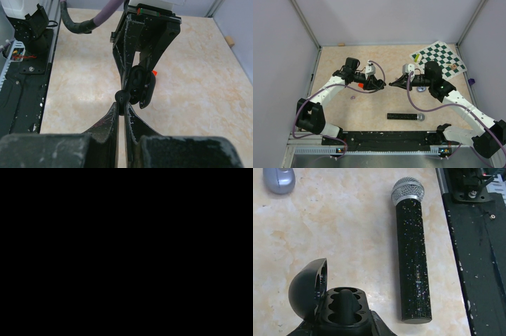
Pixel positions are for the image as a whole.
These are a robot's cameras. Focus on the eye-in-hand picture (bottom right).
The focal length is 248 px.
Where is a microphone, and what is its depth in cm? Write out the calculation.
Location: (412, 256)
Edges: (398, 251), (425, 249)
Apparent size = sqrt((425 - 398)**2 + (251 - 249)**2) = 27 px
Actual size ~ 3.7 cm
Depth = focal length * actual size / apparent size = 248 * 3.7 / 27 = 34.0 cm
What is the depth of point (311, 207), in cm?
39.6
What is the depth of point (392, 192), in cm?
39.4
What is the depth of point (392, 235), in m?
0.395
